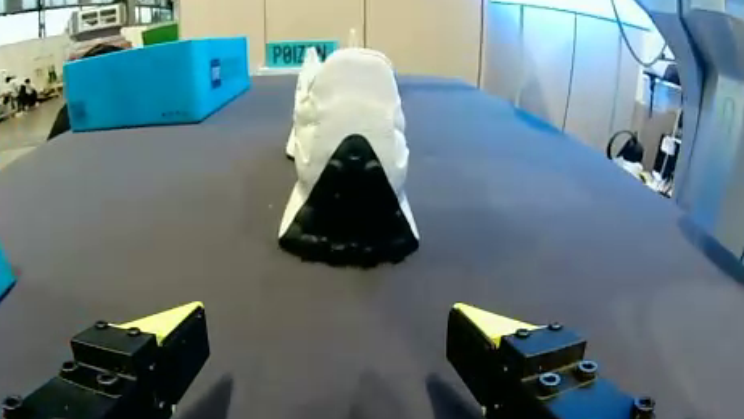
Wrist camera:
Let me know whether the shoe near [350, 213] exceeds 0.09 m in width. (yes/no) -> no
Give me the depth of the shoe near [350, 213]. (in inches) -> roughly 7.5 in
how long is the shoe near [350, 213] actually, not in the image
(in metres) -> roughly 0.127 m
